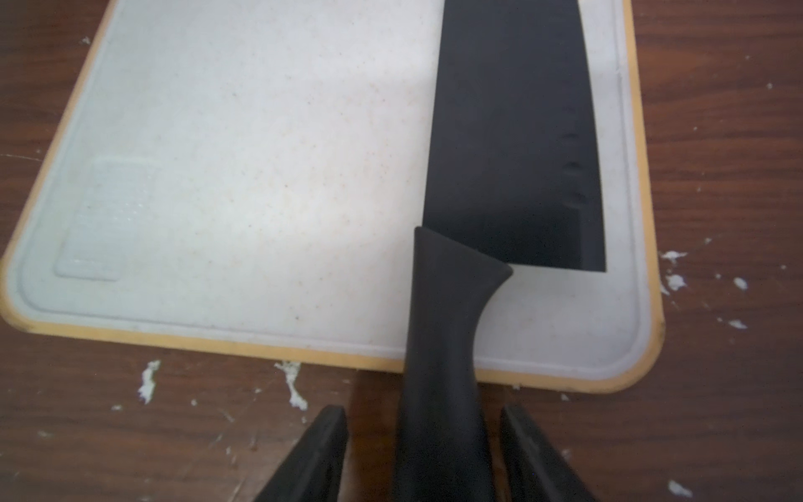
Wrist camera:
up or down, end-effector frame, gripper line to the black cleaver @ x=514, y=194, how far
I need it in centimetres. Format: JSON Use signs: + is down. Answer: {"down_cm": -5.5}
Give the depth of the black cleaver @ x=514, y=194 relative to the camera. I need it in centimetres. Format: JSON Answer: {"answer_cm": 11.7}
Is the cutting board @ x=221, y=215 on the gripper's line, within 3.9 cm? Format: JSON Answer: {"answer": false}
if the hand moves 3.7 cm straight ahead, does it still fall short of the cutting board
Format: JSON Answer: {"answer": true}
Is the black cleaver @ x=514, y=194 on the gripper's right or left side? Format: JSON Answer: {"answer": "right"}
